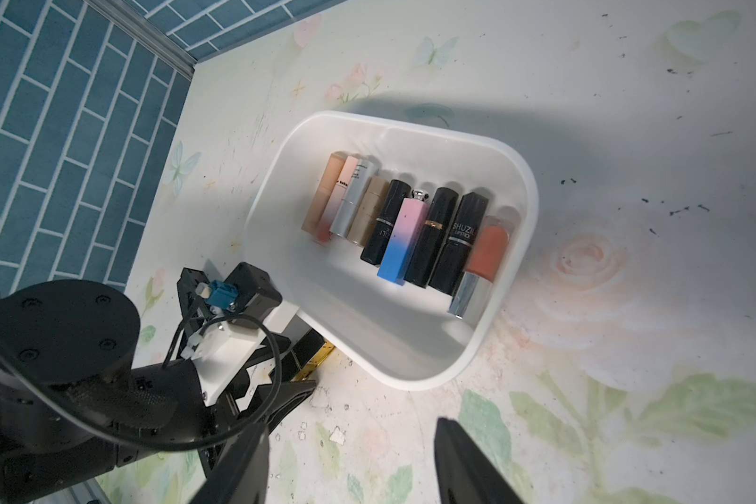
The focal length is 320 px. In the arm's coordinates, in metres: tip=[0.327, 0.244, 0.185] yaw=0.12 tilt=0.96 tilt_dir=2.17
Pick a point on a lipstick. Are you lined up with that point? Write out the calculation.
Lipstick: pixel (409, 222)
Spot straight below the gripper: (477, 402)
Offset right in the picture ≈ -0.034 m
Offset up in the picture ≈ 0.134 m
Picture right, in the arm's axes = (cos(yaw), sin(yaw)) = (cos(0.12), sin(0.12)) = (0.993, 0.120)
Picture up, in the arm's axes = (-sin(yaw), cos(yaw)) = (-0.120, 0.993)
Move = offset right × picture right + offset up × picture up = -0.034 × (0.993, 0.120) + 0.134 × (-0.120, 0.993) = (-0.050, 0.129) m
New position = tip + move = (0.327, 0.244) + (-0.050, 0.129) = (0.277, 0.373) m
Distance to move = √((-0.050)² + 0.129²) = 0.138 m
Lined up (within 0.02 m)? 0.138 ≥ 0.02, so no
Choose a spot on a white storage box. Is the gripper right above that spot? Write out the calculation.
White storage box: pixel (390, 326)
Spot straight below the gripper: (477, 402)
Offset right in the picture ≈ -0.066 m
Offset up in the picture ≈ 0.055 m
Picture right, in the arm's axes = (cos(yaw), sin(yaw)) = (cos(0.12), sin(0.12)) = (0.993, 0.120)
Picture up, in the arm's axes = (-sin(yaw), cos(yaw)) = (-0.120, 0.993)
Move = offset right × picture right + offset up × picture up = -0.066 × (0.993, 0.120) + 0.055 × (-0.120, 0.993) = (-0.072, 0.047) m
New position = tip + move = (0.327, 0.244) + (-0.072, 0.047) = (0.255, 0.291) m
Distance to move = √((-0.072)² + 0.047²) = 0.086 m
Lined up (within 0.02 m)? 0.086 ≥ 0.02, so no
